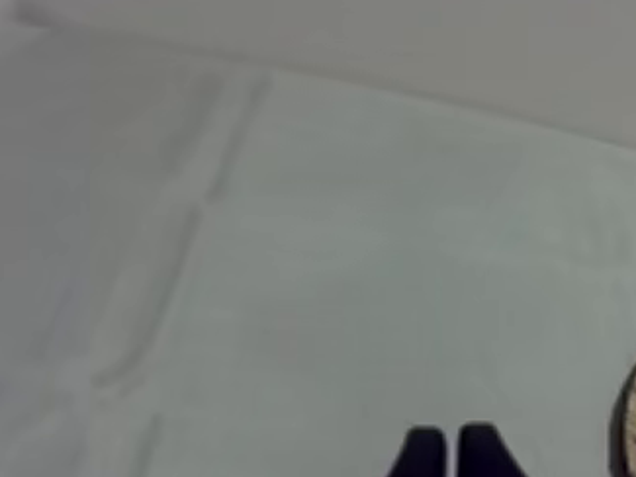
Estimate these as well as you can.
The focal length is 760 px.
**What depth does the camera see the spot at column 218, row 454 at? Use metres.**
0.328 m

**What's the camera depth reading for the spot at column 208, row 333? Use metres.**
0.393 m

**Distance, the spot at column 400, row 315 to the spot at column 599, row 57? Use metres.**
0.369 m

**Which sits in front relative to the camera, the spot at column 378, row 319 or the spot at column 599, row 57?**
The spot at column 378, row 319

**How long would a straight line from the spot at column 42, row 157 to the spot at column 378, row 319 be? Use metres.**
0.264 m

